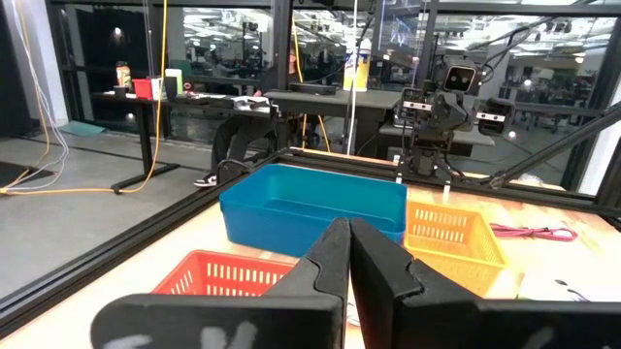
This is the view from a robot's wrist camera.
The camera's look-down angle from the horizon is 20°.
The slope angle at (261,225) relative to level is 88°.
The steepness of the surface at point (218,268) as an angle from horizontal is 72°.
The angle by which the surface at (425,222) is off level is 77°.
